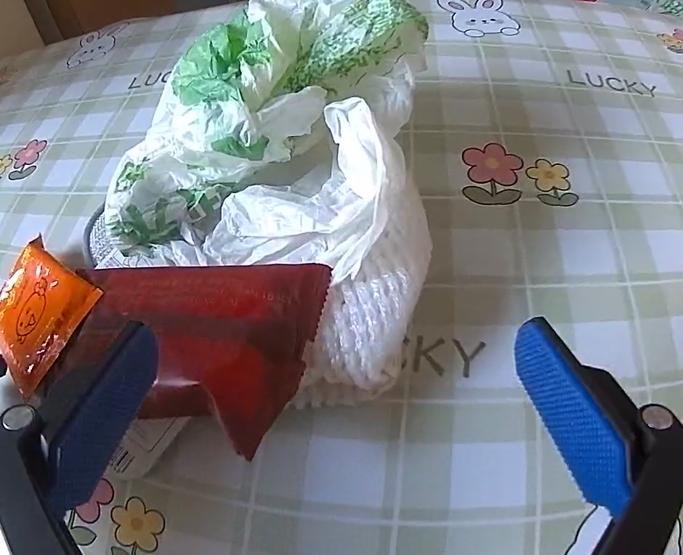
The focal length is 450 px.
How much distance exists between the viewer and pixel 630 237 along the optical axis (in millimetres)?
237

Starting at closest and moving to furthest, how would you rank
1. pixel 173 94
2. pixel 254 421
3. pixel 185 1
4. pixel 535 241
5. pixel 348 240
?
pixel 254 421 < pixel 348 240 < pixel 173 94 < pixel 535 241 < pixel 185 1

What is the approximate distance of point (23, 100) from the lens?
0.402 meters

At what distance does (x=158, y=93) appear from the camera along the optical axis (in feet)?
1.182

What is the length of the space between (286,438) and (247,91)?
162 mm

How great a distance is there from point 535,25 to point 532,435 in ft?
1.251

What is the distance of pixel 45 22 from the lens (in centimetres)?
60.4

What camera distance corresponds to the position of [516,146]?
0.928 feet

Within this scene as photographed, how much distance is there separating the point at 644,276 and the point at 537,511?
5.84 inches

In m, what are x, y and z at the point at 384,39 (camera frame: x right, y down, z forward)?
(0.020, -0.109, 0.185)

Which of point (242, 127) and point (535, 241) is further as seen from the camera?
point (535, 241)

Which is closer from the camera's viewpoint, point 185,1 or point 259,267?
point 259,267

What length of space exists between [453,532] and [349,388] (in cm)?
8.4

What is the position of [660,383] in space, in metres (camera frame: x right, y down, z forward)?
(0.169, 0.065, 0.191)

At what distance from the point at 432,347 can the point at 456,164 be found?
128 millimetres

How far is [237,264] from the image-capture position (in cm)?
20.8

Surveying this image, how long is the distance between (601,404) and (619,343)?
163mm

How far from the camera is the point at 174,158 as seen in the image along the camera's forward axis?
0.681ft

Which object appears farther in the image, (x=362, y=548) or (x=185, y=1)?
(x=185, y=1)

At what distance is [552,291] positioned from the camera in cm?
22.7

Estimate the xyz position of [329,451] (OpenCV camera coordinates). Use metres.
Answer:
(-0.005, 0.083, 0.201)

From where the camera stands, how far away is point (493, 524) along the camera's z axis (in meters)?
0.174

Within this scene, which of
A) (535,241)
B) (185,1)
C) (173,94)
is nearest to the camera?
(173,94)
